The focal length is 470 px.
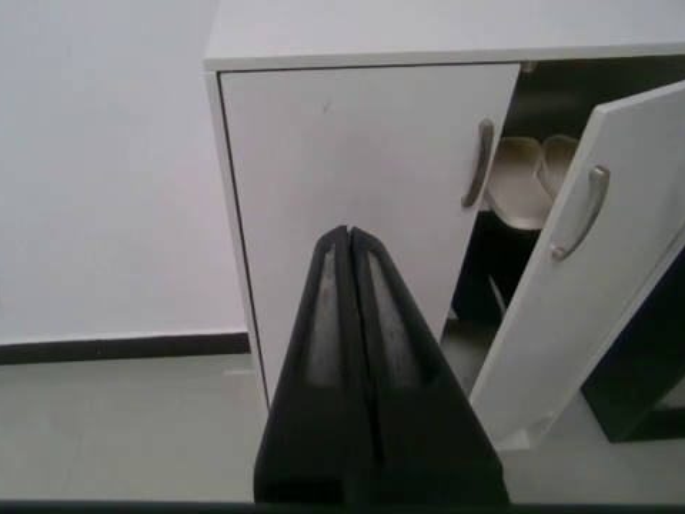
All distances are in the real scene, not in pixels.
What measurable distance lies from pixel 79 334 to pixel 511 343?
82.6cm

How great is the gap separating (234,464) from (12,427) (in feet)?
1.463

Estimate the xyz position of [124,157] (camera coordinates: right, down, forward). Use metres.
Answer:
(-0.319, -0.145, 0.665)

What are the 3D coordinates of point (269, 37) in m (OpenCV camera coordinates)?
(-0.056, -0.166, 0.352)

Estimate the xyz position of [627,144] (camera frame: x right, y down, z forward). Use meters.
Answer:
(0.209, -0.082, 0.358)

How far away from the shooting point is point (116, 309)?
0.879 m

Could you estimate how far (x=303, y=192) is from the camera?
0.419 m

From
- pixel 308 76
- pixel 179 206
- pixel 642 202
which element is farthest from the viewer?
pixel 179 206

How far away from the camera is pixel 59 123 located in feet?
2.028

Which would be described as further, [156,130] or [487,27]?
[156,130]

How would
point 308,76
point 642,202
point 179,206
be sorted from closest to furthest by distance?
point 308,76
point 642,202
point 179,206

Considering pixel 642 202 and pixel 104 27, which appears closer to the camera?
pixel 642 202

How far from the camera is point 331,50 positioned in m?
0.341

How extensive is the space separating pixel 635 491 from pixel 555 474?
5.30 inches

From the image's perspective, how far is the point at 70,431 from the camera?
85.9cm

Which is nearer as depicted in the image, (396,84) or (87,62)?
(396,84)

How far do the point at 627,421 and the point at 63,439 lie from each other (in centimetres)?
103.5

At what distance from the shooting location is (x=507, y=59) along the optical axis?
1.181 feet

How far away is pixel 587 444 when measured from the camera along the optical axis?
91.0cm

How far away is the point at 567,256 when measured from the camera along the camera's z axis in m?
0.425

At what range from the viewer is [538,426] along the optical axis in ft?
2.747

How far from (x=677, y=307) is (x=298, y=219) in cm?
62.1

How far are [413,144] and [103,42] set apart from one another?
0.423 metres
